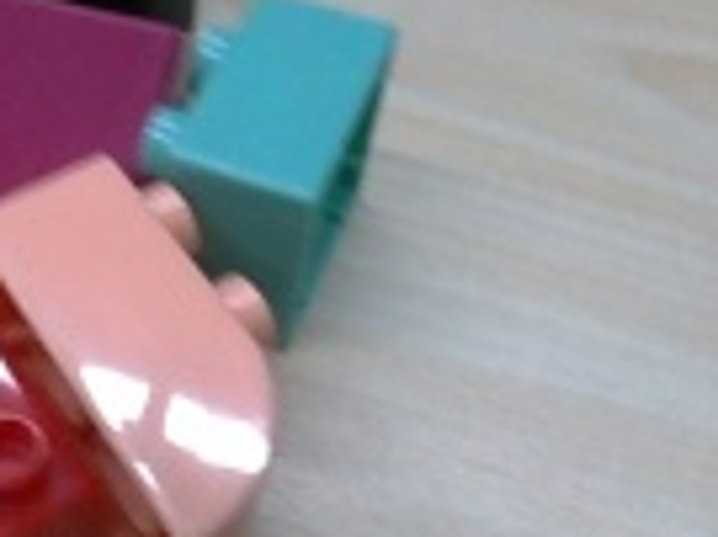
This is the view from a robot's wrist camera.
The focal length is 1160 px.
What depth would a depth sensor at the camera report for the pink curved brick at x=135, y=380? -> From the lens, the pink curved brick at x=135, y=380 is about 11.8 centimetres away.
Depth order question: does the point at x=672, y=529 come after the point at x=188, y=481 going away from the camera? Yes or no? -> Yes.
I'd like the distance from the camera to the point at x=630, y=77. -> The distance between the lens and the point at x=630, y=77 is 20.2 centimetres.
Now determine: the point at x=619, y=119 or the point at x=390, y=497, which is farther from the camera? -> Of the point at x=619, y=119 and the point at x=390, y=497, the one farther from the camera is the point at x=619, y=119.
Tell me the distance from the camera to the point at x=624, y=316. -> The camera sees the point at x=624, y=316 at a depth of 17.4 centimetres.
